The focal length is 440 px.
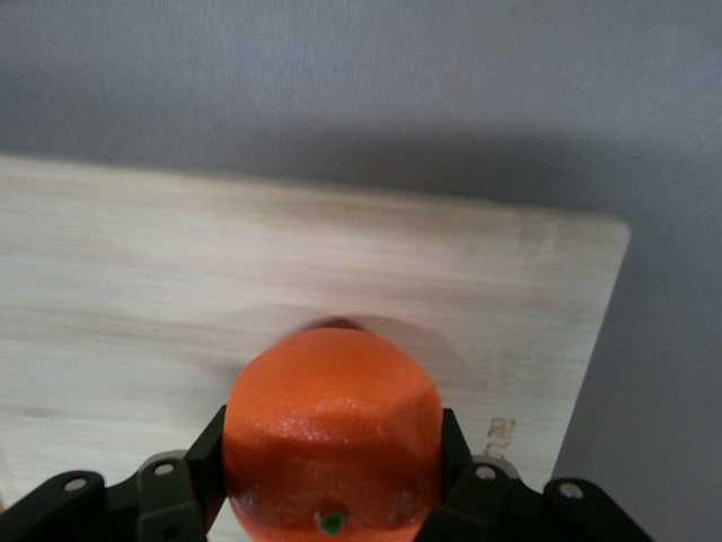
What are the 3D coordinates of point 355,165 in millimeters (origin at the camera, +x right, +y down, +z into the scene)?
(-3, -40, 158)

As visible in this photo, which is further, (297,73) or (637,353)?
(637,353)

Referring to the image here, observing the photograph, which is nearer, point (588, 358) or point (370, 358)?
point (370, 358)

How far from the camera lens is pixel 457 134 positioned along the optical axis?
15.3 centimetres

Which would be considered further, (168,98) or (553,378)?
(553,378)

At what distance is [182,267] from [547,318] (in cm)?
13.7

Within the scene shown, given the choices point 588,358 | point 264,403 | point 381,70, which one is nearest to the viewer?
point 264,403

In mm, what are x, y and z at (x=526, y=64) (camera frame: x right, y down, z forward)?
(54, -70, 145)

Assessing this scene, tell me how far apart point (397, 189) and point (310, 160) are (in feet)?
0.108

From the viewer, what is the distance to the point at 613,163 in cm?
15.5

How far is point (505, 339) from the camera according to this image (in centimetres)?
16.7

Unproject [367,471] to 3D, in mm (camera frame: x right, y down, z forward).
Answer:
(1, 53, 118)

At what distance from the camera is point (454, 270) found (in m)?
0.158

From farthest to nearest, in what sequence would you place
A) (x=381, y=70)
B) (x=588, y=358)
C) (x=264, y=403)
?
(x=588, y=358) > (x=381, y=70) > (x=264, y=403)

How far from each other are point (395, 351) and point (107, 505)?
8.8 cm

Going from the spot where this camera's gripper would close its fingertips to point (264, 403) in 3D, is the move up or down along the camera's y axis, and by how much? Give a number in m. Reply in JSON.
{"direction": "up", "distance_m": 0.026}

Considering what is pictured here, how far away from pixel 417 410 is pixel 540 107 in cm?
10.9

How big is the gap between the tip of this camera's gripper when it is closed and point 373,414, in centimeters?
5.2

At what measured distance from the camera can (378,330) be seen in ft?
0.548

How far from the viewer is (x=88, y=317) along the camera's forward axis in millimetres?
169

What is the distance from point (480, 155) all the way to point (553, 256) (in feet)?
0.146

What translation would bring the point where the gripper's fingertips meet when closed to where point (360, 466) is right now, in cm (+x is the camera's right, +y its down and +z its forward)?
(0.9, -1.1, -4.7)

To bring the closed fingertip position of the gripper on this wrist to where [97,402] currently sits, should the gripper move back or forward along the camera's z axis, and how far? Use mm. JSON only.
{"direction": "forward", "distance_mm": 19}

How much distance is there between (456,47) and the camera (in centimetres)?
14.4

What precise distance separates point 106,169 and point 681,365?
23.8 centimetres

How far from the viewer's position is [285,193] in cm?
15.2

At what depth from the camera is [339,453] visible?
117 mm
